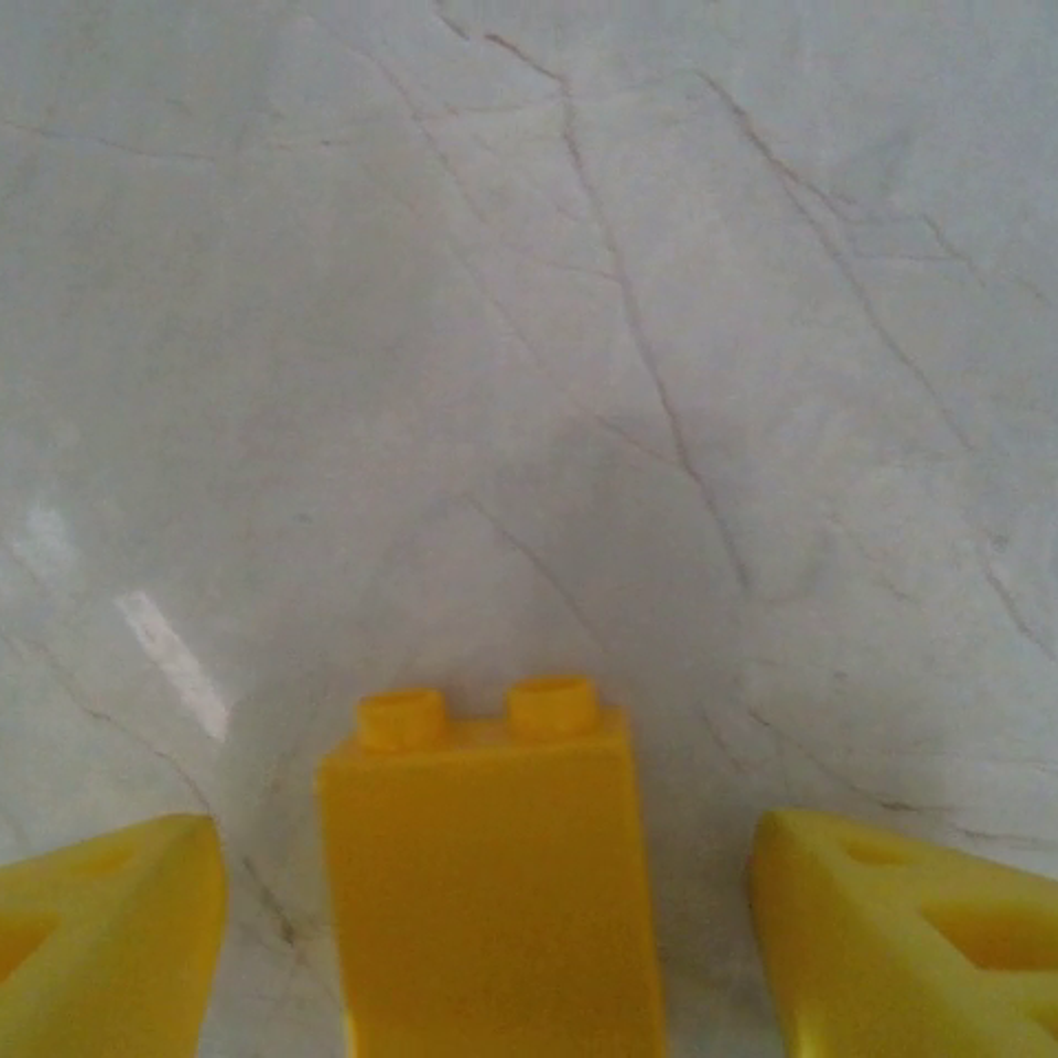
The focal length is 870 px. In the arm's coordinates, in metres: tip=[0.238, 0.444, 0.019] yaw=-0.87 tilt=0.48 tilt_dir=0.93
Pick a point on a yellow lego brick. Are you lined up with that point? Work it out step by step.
Yellow lego brick: pixel (483, 838)
Spot straight below the gripper: (484, 858)
Offset right in the picture ≈ 0.002 m
Offset up in the picture ≈ 0.007 m
Picture right, in the arm's axes = (cos(yaw), sin(yaw)) = (cos(-0.87), sin(-0.87)) = (0.645, -0.764)
Picture up, in the arm's axes = (-sin(yaw), cos(yaw)) = (0.764, 0.645)
Move = offset right × picture right + offset up × picture up = 0.002 × (0.645, -0.764) + 0.007 × (0.764, 0.645) = (0.007, 0.003) m
New position = tip + move = (0.238, 0.444) + (0.007, 0.003) = (0.245, 0.447) m
Distance to move = √(0.007² + 0.003²) = 0.008 m
Lined up (within 0.02 m)? 0.008 < 0.02, so yes
